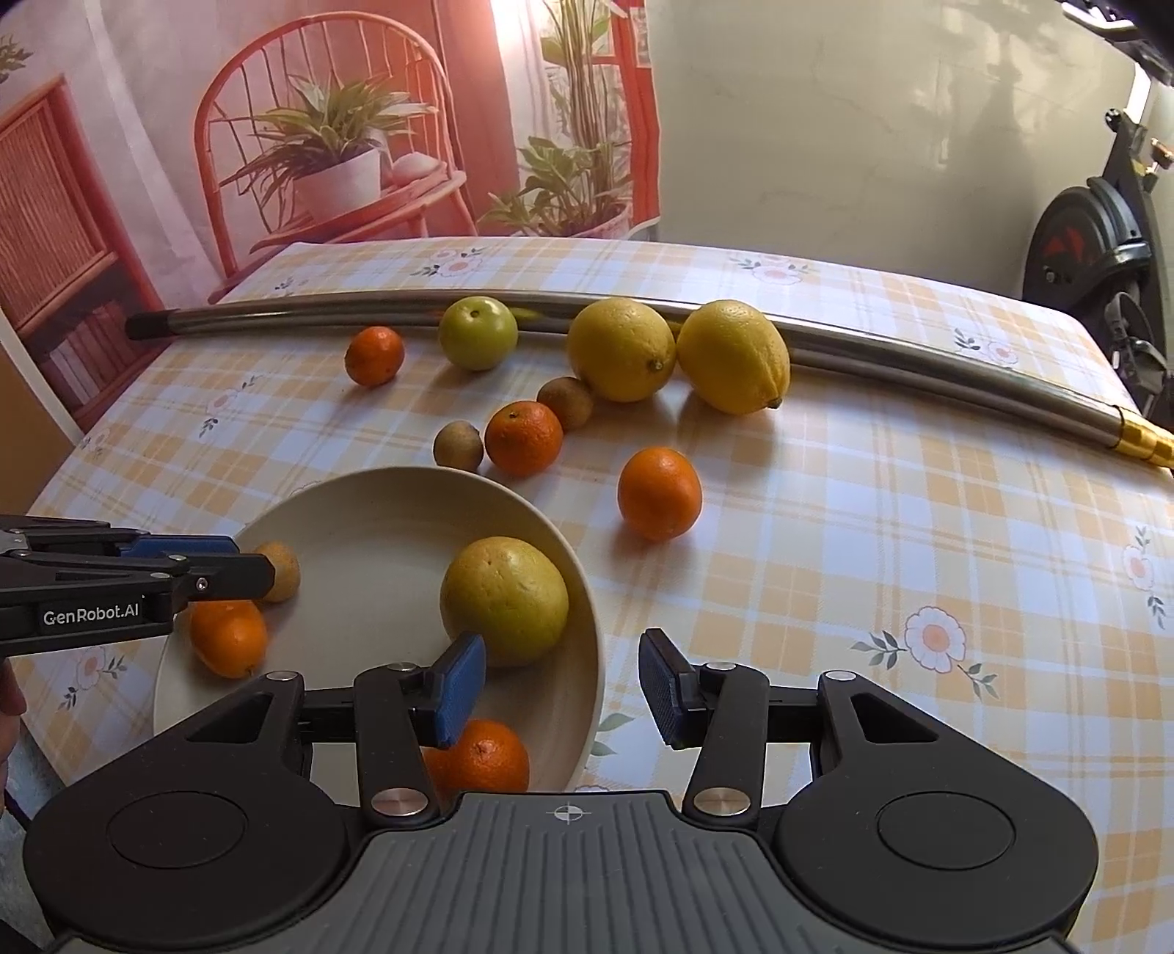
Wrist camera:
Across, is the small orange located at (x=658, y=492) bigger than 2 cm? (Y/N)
Y

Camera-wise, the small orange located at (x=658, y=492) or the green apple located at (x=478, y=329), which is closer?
The small orange

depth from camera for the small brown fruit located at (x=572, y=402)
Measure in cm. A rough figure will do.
Approx. 27 cm

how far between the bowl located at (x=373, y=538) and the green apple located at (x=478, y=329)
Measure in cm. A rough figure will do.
Approx. 14 cm

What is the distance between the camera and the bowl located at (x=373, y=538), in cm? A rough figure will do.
Approx. 25 cm

